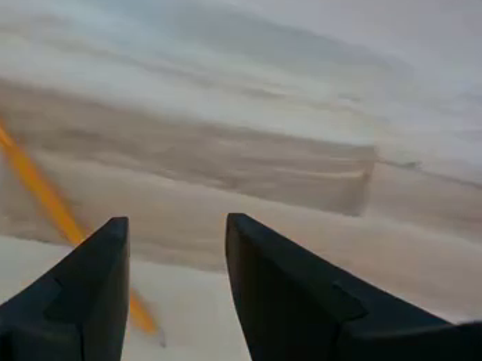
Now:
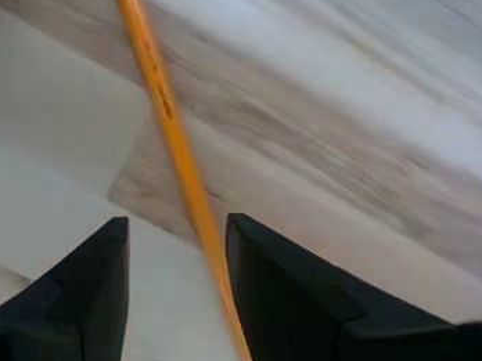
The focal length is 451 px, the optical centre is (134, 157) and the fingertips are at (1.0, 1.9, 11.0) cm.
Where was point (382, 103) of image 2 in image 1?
[172, 99]
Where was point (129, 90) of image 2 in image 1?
out of view
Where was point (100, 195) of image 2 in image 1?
out of view
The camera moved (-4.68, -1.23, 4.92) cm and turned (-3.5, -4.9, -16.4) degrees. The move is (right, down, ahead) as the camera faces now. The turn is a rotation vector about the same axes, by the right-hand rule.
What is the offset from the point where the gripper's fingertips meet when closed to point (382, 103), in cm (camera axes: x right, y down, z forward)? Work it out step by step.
Match in image 1: (172, 99)
Lens distortion: small
Corrected for the turn = (172, 99) rotated by (3.5, 4.9, 16.4) degrees = (230, 89)
Parallax in x = 230 - 382 = -152 px
Pixels from centre = 230 - 134 = 96 px
Depth = (focal length · move right - pixels from centre · move ahead) / parallax = (451 · (-4.68) - 96 · 4.92) / (-152) = (-2110.68 - 472.32) / (-152) = -2583 / (-152) = 17.0 cm
Right of the camera ≈ 9.5 cm
Down from the camera ≈ -2.1 cm
Offset = (right, down, depth) - fingertips = (9.5, -2.1, 17.0) - (1.0, 1.9, 11.0) = (8.5, -4.0, 6.0) cm
Between the fingers? no
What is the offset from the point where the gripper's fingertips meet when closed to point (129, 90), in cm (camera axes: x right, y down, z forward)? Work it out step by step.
Match in image 1: out of view, so can't triangulate
Depth by eye ≈ 16.4 cm
Right of the camera = (x - centre x) · depth / focal length = (129 - 134) · 16.4 / 451 = -0.2 cm
Down from the camera = (y - centre y) · depth / focal length = (90 - 157) · 16.4 / 451 = -2.4 cm
Offset = (right, down, depth) - fingertips = (-0.2, -2.4, 16.4) - (1.0, 1.9, 11.0) = (-1.2, -4.3, 5.4) cm
Between the fingers? no
